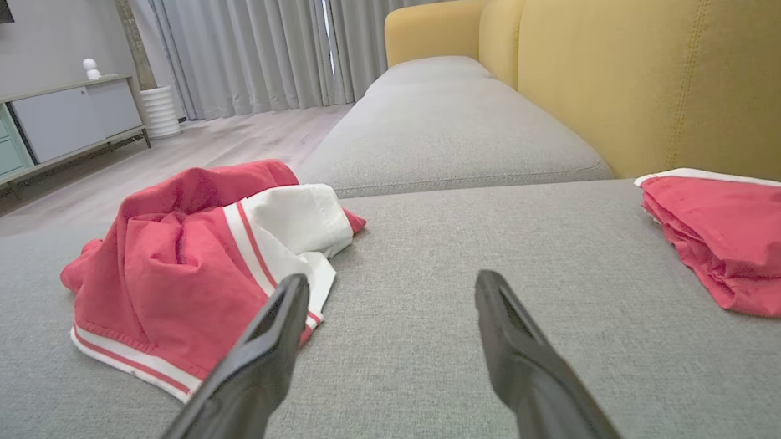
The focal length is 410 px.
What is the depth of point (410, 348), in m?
0.243
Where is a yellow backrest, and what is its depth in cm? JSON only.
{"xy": [717, 38], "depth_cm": 48.2}
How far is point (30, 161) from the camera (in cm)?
200.0
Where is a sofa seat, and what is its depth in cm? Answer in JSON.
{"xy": [442, 132], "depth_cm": 75.6}
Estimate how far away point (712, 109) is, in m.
0.518
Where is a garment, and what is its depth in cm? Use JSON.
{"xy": [227, 228], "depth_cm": 27.4}
